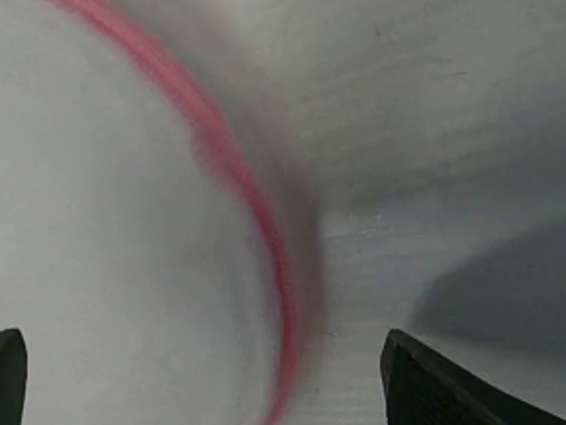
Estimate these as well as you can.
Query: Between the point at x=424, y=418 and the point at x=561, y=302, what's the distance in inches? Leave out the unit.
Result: 1.4
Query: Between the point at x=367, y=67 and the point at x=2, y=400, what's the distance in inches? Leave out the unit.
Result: 3.3
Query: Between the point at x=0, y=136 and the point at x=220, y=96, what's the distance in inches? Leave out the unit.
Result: 2.1
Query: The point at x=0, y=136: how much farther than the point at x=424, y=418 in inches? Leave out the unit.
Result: 1.8
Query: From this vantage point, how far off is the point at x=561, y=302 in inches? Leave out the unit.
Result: 5.5
